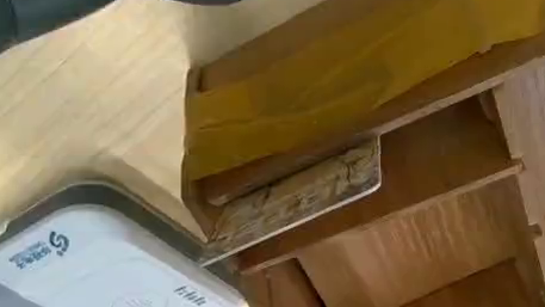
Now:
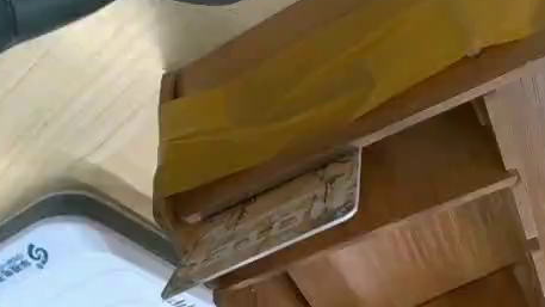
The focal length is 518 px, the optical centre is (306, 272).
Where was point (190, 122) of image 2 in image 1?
[216, 112]
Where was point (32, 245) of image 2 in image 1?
[54, 232]
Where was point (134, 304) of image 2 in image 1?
[146, 294]
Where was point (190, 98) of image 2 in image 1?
[215, 91]
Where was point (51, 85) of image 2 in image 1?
[81, 77]
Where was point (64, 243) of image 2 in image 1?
[85, 231]
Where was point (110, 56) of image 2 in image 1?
[139, 51]
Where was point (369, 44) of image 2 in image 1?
[386, 42]
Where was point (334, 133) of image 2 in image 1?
[354, 121]
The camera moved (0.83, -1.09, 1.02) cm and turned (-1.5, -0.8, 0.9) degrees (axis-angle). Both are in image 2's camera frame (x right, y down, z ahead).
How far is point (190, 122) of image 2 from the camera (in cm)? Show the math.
Same point in image 1: (216, 112)
Lens distortion: small
With the camera's turn undone = (216, 112) rotated by (1.5, 0.8, -0.9) degrees = (220, 99)
Parallax in x = 220 - 190 = 30 px
Pixels from centre = 220 - 306 = -86 px
Depth = (focal length * move right - pixels from centre * move ahead) / parallax = (518 * 0.83 - (-86) * 1.02) / 30 = (429.94 - (-87.72)) / 30 = 517.66 / 30 = 17.3 cm
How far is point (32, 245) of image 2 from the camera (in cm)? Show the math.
Same point in image 1: (54, 232)
Lens distortion: small
With the camera's turn undone = (54, 232) rotated by (1.5, 0.8, -0.9) degrees = (62, 223)
Parallax in x = 62 - 32 = 30 px
Pixels from centre = 62 - 306 = -244 px
Depth = (focal length * move right - pixels from centre * move ahead) / parallax = (518 * 0.83 - (-244) * 1.02) / 30 = (429.94 - (-248.88)) / 30 = 678.82 / 30 = 22.6 cm
